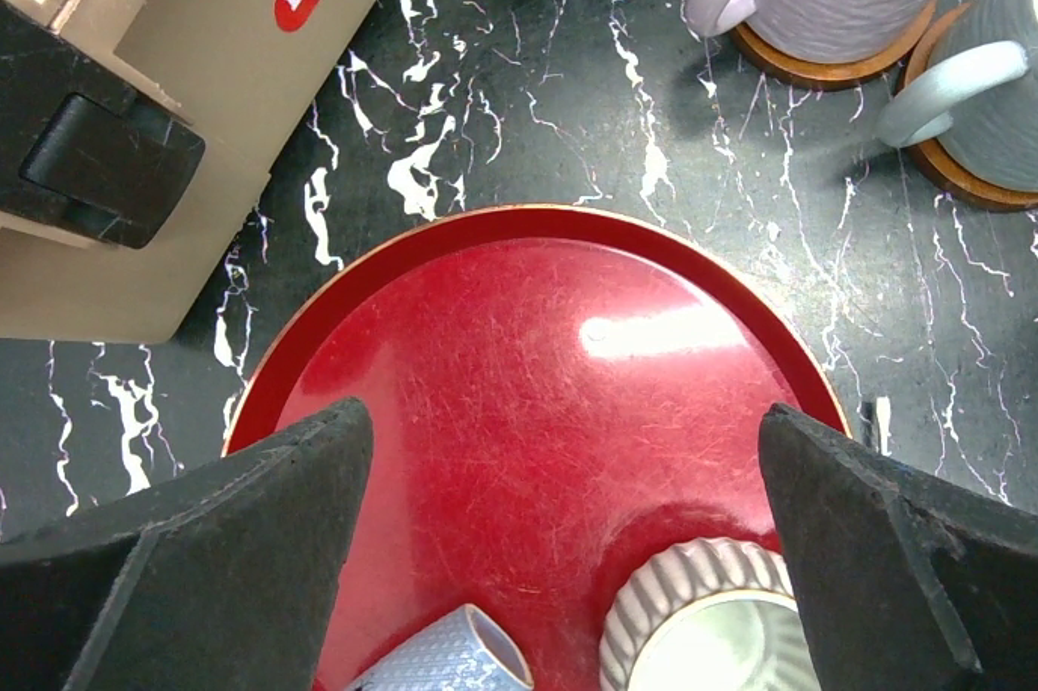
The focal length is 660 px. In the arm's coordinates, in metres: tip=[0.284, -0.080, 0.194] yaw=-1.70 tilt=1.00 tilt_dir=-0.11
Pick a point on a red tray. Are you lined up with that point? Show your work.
Red tray: pixel (565, 359)
Going straight down, the gripper lands at: (580, 415)
Gap right in the picture ≈ -0.008 m
Gap up in the picture ≈ 0.027 m
Picture right, in the arm's axes = (cos(yaw), sin(yaw)) = (cos(-1.70), sin(-1.70)) = (-0.129, -0.992)
Picture up, in the arm's axes = (-sin(yaw), cos(yaw)) = (0.992, -0.129)
Move = gap right × picture right + gap up × picture up = -0.008 × (-0.129, -0.992) + 0.027 × (0.992, -0.129) = (0.028, 0.004) m
New position = tip + move = (0.284, -0.080) + (0.028, 0.004) = (0.312, -0.076) m
Distance to move = √(0.028² + 0.004²) = 0.028 m
Lined up (within 0.02 m)? 0.028 ≥ 0.02, so no
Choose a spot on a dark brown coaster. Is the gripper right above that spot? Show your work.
Dark brown coaster: pixel (946, 174)
Going straight down, the gripper lands at: (580, 415)
Gap right in the picture ≈ 0.181 m
Gap up in the picture ≈ 0.118 m
Picture right, in the arm's axes = (cos(yaw), sin(yaw)) = (cos(-1.70), sin(-1.70)) = (-0.129, -0.992)
Picture up, in the arm's axes = (-sin(yaw), cos(yaw)) = (0.992, -0.129)
Move = gap right × picture right + gap up × picture up = 0.181 × (-0.129, -0.992) + 0.118 × (0.992, -0.129) = (0.094, -0.195) m
New position = tip + move = (0.284, -0.080) + (0.094, -0.195) = (0.378, -0.275) m
Distance to move = √(0.094² + (-0.195)²) = 0.216 m
Lined up (within 0.02 m)? 0.216 ≥ 0.02, so no
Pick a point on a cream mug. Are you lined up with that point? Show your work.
Cream mug: pixel (827, 12)
Going straight down, the gripper lands at: (580, 415)
Gap right in the picture ≈ 0.111 m
Gap up in the picture ≈ 0.177 m
Picture right, in the arm's axes = (cos(yaw), sin(yaw)) = (cos(-1.70), sin(-1.70)) = (-0.129, -0.992)
Picture up, in the arm's axes = (-sin(yaw), cos(yaw)) = (0.992, -0.129)
Move = gap right × picture right + gap up × picture up = 0.111 × (-0.129, -0.992) + 0.177 × (0.992, -0.129) = (0.161, -0.133) m
New position = tip + move = (0.284, -0.080) + (0.161, -0.133) = (0.445, -0.213) m
Distance to move = √(0.161² + (-0.133)²) = 0.209 m
Lined up (within 0.02 m)? 0.209 ≥ 0.02, so no
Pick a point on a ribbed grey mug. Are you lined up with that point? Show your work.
Ribbed grey mug: pixel (1010, 110)
Going straight down, the gripper lands at: (580, 415)
Gap right in the picture ≈ 0.181 m
Gap up in the picture ≈ 0.126 m
Picture right, in the arm's axes = (cos(yaw), sin(yaw)) = (cos(-1.70), sin(-1.70)) = (-0.129, -0.992)
Picture up, in the arm's axes = (-sin(yaw), cos(yaw)) = (0.992, -0.129)
Move = gap right × picture right + gap up × picture up = 0.181 × (-0.129, -0.992) + 0.126 × (0.992, -0.129) = (0.102, -0.196) m
New position = tip + move = (0.284, -0.080) + (0.102, -0.196) = (0.386, -0.276) m
Distance to move = √(0.102² + (-0.196)²) = 0.221 m
Lined up (within 0.02 m)? 0.221 ≥ 0.02, so no
